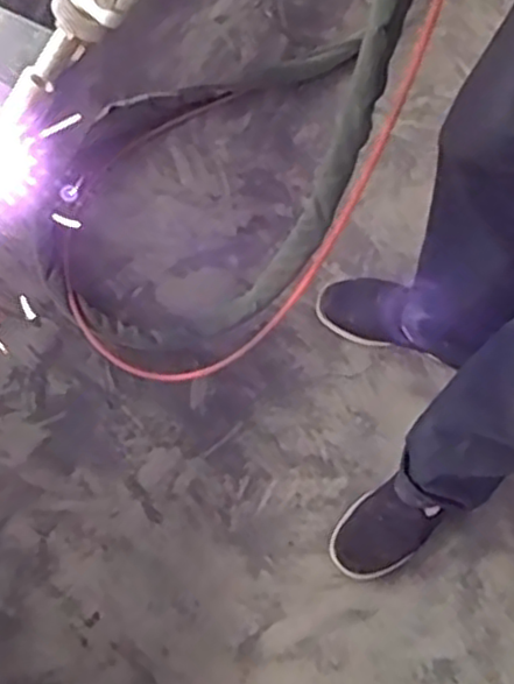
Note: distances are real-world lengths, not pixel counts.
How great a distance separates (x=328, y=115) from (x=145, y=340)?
52.6 cm

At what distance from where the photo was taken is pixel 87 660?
1097mm

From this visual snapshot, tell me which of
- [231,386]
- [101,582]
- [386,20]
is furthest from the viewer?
[231,386]

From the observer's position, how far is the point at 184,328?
1232 mm

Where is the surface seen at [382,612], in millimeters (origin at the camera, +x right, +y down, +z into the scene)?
(184, 394, 1144)

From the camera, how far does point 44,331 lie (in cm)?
123.1

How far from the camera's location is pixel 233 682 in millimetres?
1113

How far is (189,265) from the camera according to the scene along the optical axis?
1290mm

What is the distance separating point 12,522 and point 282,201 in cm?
66.9

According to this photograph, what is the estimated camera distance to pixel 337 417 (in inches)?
48.38

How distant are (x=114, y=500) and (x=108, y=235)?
427mm

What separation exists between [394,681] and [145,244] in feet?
2.516

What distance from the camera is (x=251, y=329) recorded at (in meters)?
1.215

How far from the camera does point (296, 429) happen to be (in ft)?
4.008

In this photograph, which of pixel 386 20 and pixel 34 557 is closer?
pixel 386 20

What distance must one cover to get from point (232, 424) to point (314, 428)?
0.417 feet

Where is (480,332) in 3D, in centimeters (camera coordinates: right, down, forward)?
(30.5, -1.3, 106.6)

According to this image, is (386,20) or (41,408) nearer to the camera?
(386,20)

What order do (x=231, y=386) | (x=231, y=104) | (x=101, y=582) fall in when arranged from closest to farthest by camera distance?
(x=101, y=582) < (x=231, y=386) < (x=231, y=104)

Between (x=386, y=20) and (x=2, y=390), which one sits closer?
(x=386, y=20)

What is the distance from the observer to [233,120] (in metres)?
1.376

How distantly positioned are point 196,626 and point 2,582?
28.2cm

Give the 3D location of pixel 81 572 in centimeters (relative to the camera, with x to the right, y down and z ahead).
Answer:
(-25.2, 33.0, 113.2)
